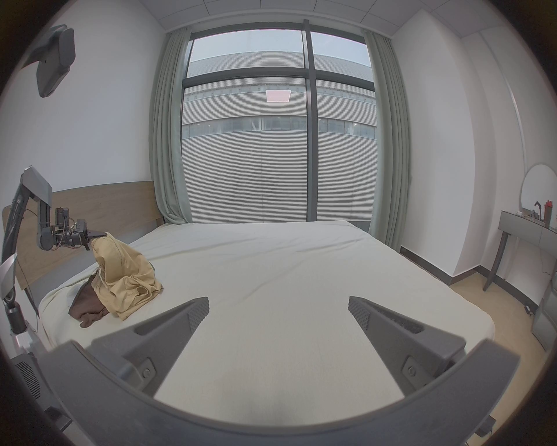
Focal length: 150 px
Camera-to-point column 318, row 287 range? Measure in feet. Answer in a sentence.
Looking through the camera, point column 318, row 287 is about 1.8 ft away.
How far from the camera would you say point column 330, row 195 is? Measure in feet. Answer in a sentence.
The estimated depth of point column 330, row 195 from the camera is 4.9 ft.
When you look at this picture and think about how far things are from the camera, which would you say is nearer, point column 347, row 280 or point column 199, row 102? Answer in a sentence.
Weighing point column 347, row 280 against point column 199, row 102 for camera distance, the nearer is point column 347, row 280.
